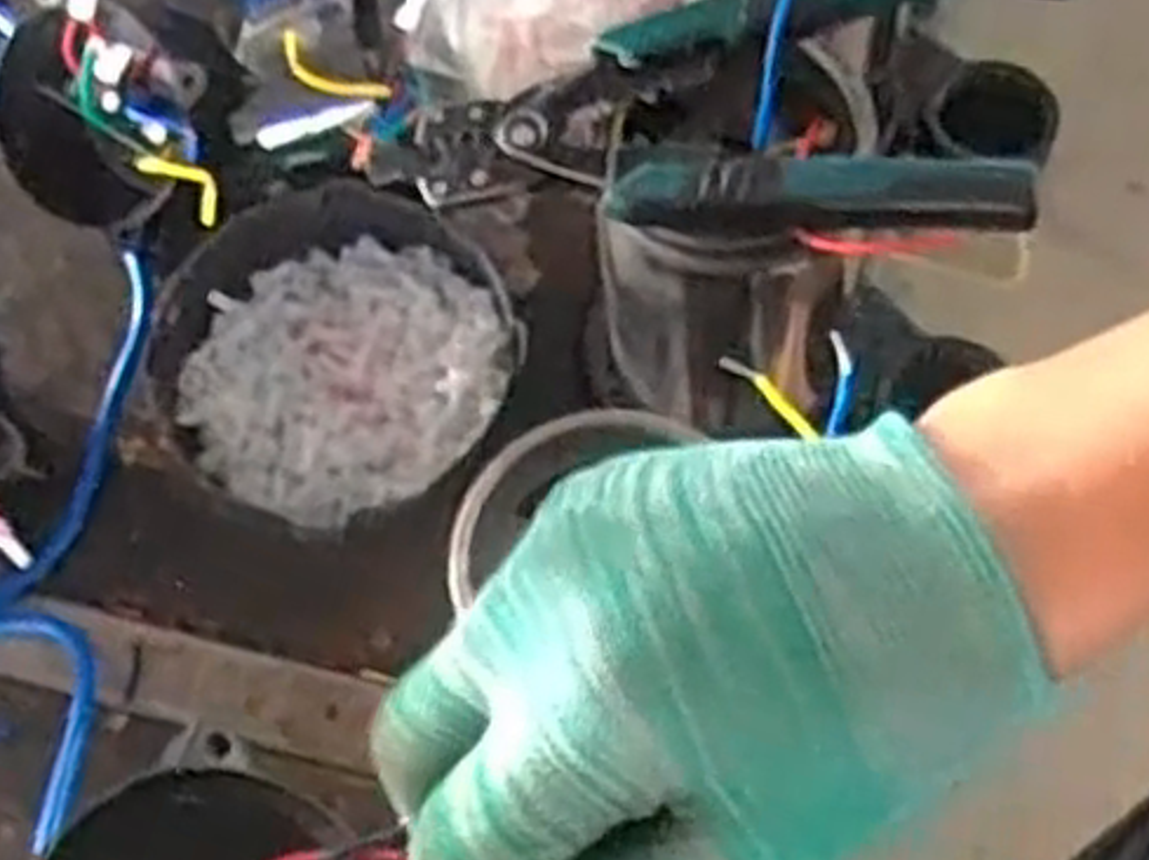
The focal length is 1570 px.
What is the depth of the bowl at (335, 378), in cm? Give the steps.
Edges: (146, 354), (524, 354)
Physical size ≈ 15.6 cm
Size in pixels = 524 − 146 = 378 px
Depth = focal length × physical size ÷ size in pixels = 1570 × 15.6 ÷ 378 = 64.8 cm
